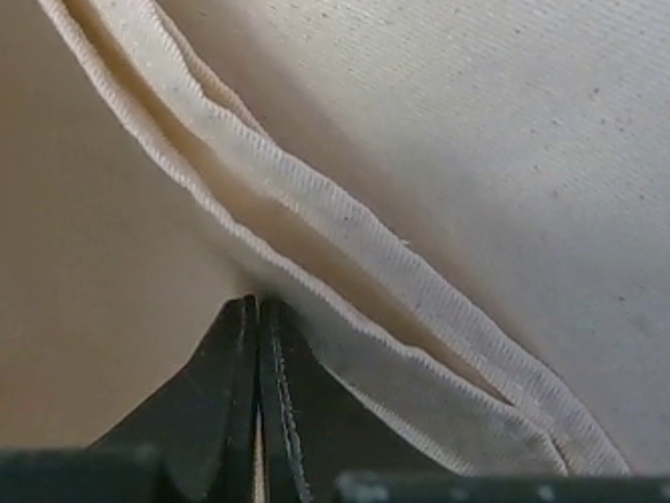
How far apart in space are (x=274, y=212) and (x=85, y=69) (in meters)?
0.04

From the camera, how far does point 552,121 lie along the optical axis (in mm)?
91

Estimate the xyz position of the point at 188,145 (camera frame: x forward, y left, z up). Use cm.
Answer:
(12.6, 2.4, 1.7)

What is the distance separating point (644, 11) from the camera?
0.08 meters

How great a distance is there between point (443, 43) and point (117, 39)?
0.05 m

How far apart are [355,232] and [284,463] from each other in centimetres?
4.8

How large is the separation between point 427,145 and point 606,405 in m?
0.04

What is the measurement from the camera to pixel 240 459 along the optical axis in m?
0.08

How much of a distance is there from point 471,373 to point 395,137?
1.48 inches

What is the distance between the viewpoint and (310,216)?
11.8 centimetres

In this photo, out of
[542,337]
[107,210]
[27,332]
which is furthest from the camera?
[27,332]

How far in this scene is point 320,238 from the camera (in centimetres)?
12.1

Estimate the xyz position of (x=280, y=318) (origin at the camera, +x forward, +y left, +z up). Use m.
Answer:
(0.127, 0.009, -0.011)

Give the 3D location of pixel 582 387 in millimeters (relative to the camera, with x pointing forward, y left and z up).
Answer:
(112, -34, -19)

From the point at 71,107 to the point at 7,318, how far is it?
83 millimetres

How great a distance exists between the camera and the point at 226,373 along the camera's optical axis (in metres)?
0.10

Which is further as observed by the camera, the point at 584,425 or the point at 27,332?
the point at 27,332

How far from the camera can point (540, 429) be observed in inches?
4.66

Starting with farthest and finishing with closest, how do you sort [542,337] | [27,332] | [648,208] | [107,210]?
[27,332] > [107,210] > [542,337] > [648,208]

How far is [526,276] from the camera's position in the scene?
0.351 ft

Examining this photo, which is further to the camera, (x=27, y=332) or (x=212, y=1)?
(x=27, y=332)

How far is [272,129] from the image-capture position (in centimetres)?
11.7
